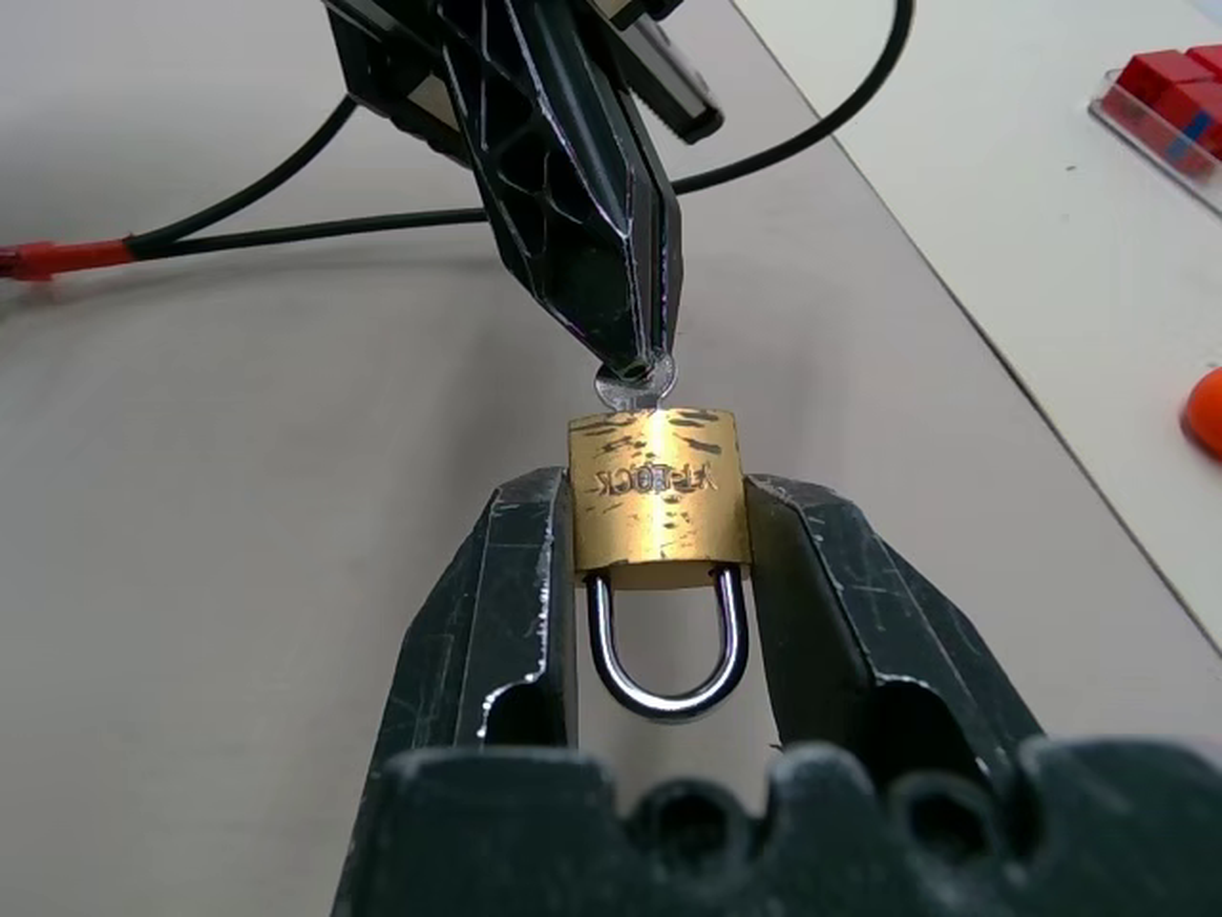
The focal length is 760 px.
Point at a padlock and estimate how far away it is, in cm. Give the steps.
Pixel: (659, 501)
Opposite edges: (653, 409), (672, 720)
Size in pixels = sqrt((672 - 653)**2 + (720 - 409)**2) = 312 px
Real size ~ 4.2 cm
Distance = focal length * real size / size in pixels = 760 * 4.2 / 312 = 10.2 cm
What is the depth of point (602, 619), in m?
0.101
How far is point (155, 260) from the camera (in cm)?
24.5
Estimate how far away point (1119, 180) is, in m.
0.341
